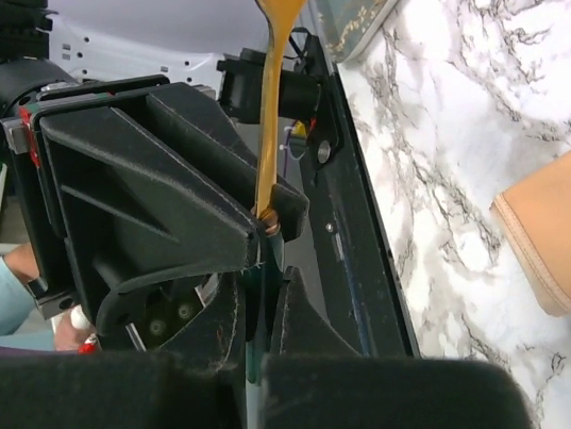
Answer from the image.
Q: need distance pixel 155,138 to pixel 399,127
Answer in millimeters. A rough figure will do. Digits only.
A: 347
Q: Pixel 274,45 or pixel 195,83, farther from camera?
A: pixel 195,83
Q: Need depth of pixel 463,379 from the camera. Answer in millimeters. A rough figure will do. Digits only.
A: 32
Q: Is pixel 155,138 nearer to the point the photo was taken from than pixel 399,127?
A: Yes.
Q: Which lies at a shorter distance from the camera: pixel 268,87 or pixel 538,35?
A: pixel 268,87
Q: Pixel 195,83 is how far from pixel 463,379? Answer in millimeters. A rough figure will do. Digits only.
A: 507
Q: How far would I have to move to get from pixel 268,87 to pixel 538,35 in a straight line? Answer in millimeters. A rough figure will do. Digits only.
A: 278
